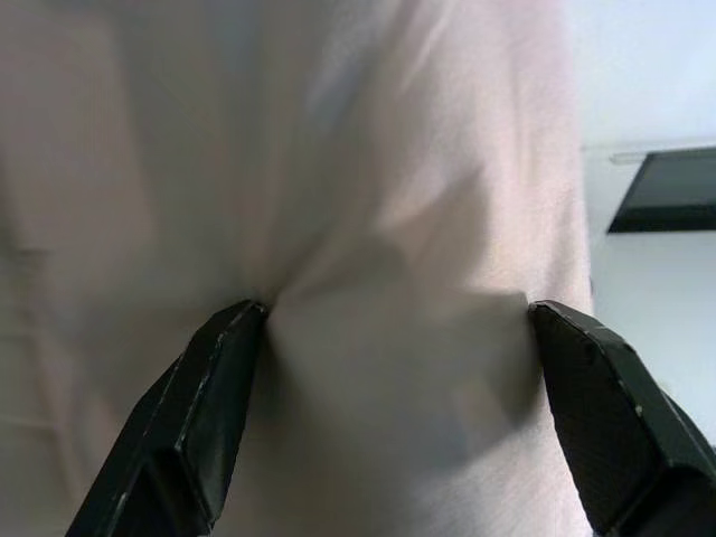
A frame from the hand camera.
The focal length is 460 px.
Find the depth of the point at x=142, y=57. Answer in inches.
3.3 in
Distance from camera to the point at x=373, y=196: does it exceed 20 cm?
No
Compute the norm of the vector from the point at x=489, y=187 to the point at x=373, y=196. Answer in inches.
1.1 in
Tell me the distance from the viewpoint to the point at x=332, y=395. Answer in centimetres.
8.9 cm
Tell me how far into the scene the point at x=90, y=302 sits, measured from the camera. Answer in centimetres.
9.6 cm
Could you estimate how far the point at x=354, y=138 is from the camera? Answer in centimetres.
8.4 cm
